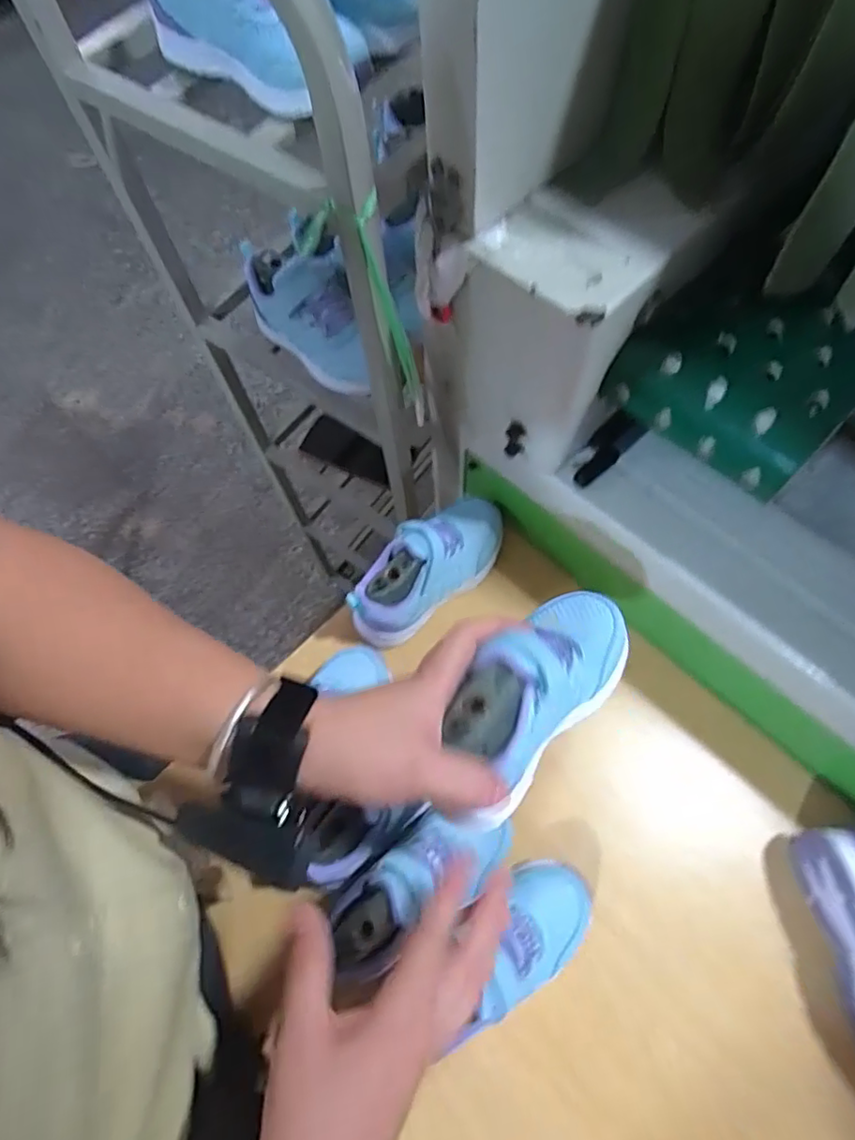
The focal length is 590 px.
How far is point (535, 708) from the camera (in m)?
0.325
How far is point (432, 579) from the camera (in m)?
0.523
